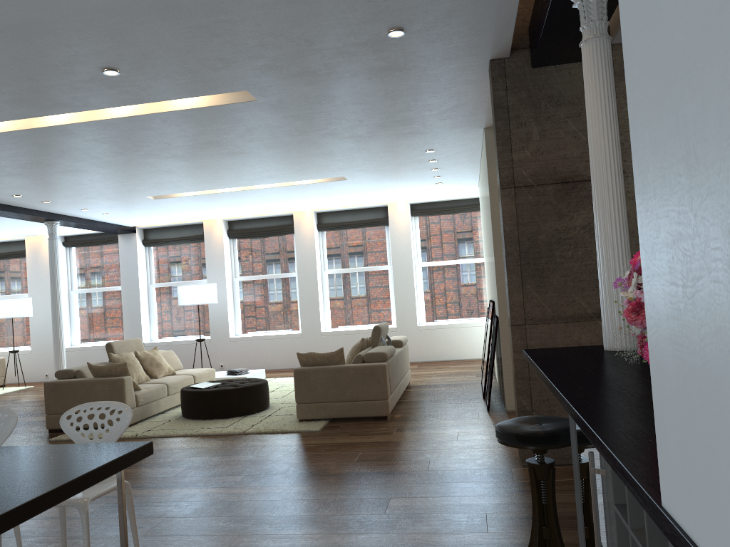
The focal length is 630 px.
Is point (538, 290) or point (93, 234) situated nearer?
point (538, 290)

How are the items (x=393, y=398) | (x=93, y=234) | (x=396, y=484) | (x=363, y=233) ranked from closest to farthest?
(x=396, y=484), (x=393, y=398), (x=363, y=233), (x=93, y=234)

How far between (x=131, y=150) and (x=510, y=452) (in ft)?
15.6

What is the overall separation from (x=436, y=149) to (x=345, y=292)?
207 inches

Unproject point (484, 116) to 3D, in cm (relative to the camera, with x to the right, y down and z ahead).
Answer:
(118, -155, 624)

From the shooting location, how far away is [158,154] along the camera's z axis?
686 cm

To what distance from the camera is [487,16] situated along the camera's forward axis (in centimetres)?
394

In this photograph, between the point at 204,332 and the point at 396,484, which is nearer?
the point at 396,484

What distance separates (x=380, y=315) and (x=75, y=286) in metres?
6.50

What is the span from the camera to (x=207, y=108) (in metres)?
5.37

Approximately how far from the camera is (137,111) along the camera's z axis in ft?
17.8

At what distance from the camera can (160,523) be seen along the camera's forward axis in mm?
3906

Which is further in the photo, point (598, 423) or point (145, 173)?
point (145, 173)

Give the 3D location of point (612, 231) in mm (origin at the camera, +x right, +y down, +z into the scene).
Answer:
(1299, -223, 3324)

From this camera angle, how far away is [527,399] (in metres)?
4.59

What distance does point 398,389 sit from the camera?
7548 millimetres

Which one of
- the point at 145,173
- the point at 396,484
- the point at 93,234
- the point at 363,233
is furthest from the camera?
the point at 93,234

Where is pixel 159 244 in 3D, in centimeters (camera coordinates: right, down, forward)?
(-420, -59, 1291)

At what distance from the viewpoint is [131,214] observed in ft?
36.0

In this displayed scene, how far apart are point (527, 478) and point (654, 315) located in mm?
3596

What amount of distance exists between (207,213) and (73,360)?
176 inches

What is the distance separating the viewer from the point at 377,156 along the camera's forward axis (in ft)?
25.3

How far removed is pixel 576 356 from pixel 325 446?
302 centimetres
